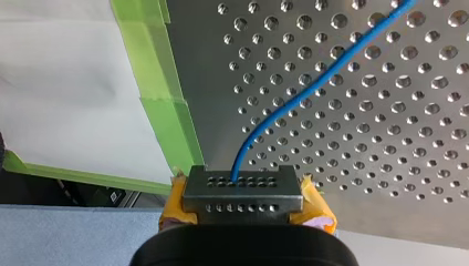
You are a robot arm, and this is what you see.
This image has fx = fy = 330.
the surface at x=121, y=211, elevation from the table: 2.9 centimetres
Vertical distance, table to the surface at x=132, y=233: 3.5 centimetres
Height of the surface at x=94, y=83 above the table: 0.0 centimetres
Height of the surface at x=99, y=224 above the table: 4.2 centimetres
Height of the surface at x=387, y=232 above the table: 0.0 centimetres
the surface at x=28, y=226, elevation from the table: 6.6 centimetres
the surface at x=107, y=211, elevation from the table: 3.4 centimetres
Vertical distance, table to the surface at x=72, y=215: 4.6 centimetres
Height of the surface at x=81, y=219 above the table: 4.5 centimetres
